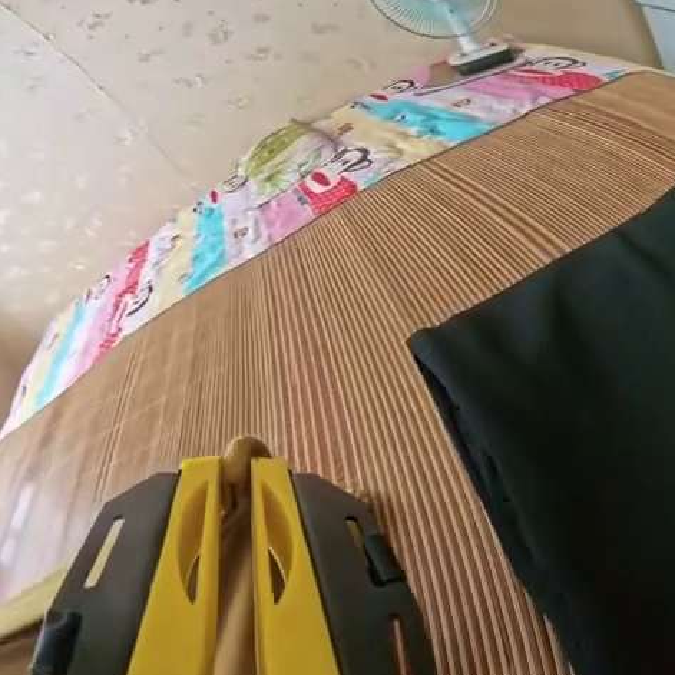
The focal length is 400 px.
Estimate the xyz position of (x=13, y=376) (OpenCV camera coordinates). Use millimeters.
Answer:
(-1666, 89, 1661)

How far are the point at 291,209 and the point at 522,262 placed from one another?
0.653 meters

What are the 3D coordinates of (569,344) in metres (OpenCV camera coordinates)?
(0.118, -0.004, 0.196)

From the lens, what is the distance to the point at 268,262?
2.667 feet

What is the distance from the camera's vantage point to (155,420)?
58.3 centimetres

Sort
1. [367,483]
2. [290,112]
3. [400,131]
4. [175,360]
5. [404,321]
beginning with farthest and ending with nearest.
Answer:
[290,112], [400,131], [175,360], [404,321], [367,483]

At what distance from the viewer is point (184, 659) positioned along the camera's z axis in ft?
0.157

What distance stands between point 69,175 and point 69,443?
1.248 meters

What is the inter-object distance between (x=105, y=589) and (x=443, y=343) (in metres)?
0.207

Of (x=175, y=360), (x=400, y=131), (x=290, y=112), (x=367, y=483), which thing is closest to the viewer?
(x=367, y=483)

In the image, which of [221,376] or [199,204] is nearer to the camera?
[221,376]

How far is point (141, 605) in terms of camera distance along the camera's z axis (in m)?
0.056

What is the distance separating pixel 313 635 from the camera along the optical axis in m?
0.058

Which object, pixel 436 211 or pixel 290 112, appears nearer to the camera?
pixel 436 211

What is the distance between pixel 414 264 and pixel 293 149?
0.826 meters

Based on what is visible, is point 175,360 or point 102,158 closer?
point 175,360

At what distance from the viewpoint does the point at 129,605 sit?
0.181ft

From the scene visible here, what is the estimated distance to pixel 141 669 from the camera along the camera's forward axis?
0.044 metres

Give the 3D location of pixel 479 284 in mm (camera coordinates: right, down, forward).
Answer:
(166, -68, 481)

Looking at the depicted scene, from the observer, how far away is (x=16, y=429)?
3.226 ft

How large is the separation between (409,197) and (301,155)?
571mm

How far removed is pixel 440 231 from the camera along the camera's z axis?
1.962 ft

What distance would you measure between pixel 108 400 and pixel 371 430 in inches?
23.86
